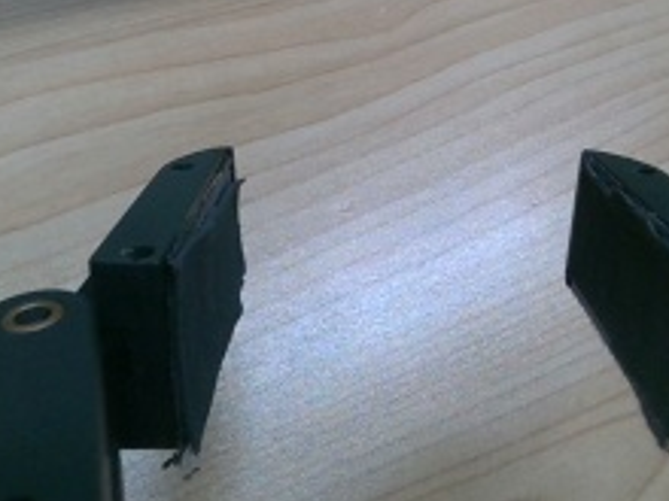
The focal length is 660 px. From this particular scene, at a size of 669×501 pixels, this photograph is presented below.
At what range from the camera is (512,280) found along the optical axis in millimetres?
153

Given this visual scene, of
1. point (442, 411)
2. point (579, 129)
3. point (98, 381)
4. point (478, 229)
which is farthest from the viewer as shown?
point (579, 129)

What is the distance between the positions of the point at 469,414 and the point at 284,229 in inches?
2.22

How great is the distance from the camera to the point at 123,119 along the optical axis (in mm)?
156

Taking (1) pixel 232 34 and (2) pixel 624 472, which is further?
(1) pixel 232 34

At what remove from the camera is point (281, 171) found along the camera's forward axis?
6.15 inches

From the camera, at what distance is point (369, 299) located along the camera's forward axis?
14.5 cm

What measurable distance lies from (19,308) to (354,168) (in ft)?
0.319

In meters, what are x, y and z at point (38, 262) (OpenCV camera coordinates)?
(-0.060, 0.002, 0.137)

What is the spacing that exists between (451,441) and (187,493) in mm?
51

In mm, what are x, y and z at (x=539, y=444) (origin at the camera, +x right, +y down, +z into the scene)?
(42, 40, 136)

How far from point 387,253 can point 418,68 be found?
0.060m

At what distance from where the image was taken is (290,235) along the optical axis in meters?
0.149

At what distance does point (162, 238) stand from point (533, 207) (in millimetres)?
110

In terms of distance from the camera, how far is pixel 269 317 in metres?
0.139

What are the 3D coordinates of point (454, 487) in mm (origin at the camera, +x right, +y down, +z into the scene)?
(23, 46, 129)

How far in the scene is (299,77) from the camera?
0.171 m

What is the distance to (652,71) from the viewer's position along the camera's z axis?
0.196 metres

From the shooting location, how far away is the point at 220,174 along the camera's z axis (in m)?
0.100

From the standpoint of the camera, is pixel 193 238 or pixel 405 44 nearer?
pixel 193 238

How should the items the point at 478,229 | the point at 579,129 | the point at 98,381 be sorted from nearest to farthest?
the point at 98,381 → the point at 478,229 → the point at 579,129

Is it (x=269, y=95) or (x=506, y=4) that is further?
(x=506, y=4)

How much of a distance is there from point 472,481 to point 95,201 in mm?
97
